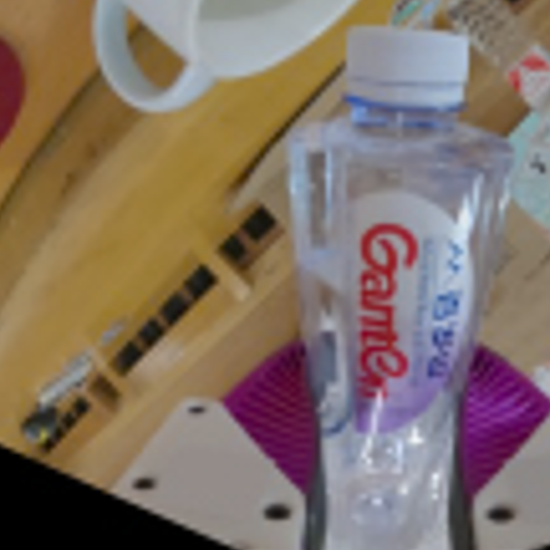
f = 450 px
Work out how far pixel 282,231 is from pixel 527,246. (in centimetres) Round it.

~39 cm

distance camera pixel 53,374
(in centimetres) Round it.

~50 cm

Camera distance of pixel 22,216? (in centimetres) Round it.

~24 cm

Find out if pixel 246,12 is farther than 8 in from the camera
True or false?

False

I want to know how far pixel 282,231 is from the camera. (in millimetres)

~720 mm

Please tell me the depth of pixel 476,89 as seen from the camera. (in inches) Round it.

~24 in

